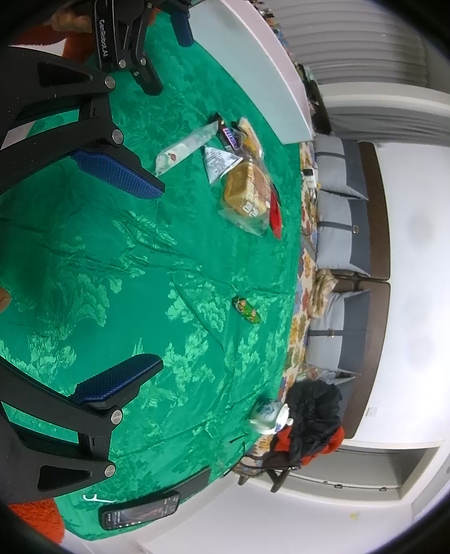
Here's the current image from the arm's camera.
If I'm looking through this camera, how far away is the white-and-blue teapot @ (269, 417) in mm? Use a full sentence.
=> The distance between the lens and the white-and-blue teapot @ (269, 417) is 438mm.
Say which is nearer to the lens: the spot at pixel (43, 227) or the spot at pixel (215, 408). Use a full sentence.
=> Of the spot at pixel (43, 227) and the spot at pixel (215, 408), the one in front from the camera's view is the spot at pixel (43, 227).
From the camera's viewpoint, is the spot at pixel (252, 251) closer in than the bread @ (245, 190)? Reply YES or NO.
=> NO
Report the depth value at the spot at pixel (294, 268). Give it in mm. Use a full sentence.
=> The image puts the spot at pixel (294, 268) at a depth of 655mm.
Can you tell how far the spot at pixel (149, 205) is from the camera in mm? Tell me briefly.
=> The depth of the spot at pixel (149, 205) is 217mm.
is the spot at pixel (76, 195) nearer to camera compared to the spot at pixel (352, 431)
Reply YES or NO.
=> YES
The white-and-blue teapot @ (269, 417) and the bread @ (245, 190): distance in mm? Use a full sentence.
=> The distance from the white-and-blue teapot @ (269, 417) to the bread @ (245, 190) is 508mm.
